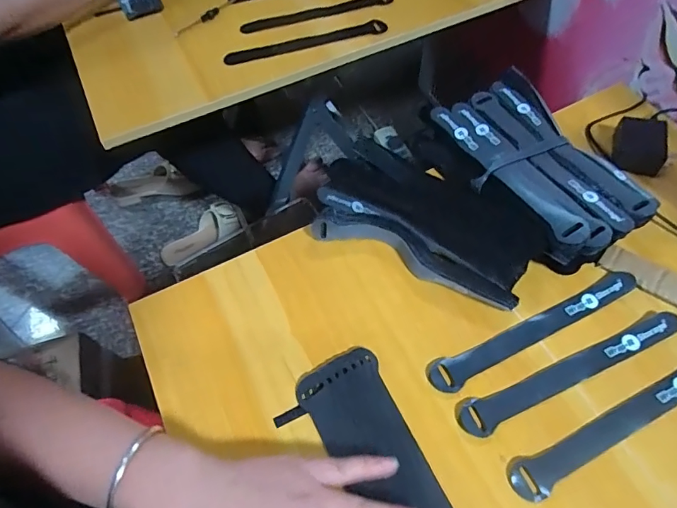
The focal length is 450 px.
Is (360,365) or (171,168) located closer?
(360,365)

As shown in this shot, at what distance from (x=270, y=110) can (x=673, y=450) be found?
984mm

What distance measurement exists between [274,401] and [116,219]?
0.962 metres

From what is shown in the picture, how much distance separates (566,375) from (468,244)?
13.4 cm

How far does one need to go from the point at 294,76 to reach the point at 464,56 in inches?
36.16

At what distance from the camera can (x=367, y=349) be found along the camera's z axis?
37.2 cm

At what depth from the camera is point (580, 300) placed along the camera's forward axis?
0.401 m

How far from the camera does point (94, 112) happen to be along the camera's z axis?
23.20 inches

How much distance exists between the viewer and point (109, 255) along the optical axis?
2.879 ft

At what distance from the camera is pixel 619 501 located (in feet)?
1.040

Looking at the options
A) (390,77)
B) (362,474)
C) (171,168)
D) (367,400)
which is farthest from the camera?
(390,77)

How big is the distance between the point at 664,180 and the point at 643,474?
319 mm

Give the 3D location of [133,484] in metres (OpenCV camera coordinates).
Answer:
(-0.127, 0.142, 0.279)

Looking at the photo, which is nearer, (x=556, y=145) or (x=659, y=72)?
(x=556, y=145)

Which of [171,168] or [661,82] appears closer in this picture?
[661,82]

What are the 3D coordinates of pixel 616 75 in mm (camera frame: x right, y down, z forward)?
(391, -252, 629)

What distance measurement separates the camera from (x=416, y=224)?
1.396ft

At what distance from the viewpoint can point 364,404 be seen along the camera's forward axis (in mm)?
350

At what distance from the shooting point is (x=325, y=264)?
42.4cm

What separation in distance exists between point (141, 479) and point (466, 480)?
8.66 inches

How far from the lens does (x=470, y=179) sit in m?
0.438

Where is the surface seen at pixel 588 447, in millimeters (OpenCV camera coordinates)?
(187, 144, 336)

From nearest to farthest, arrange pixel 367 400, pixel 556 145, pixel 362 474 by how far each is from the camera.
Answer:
1. pixel 362 474
2. pixel 367 400
3. pixel 556 145
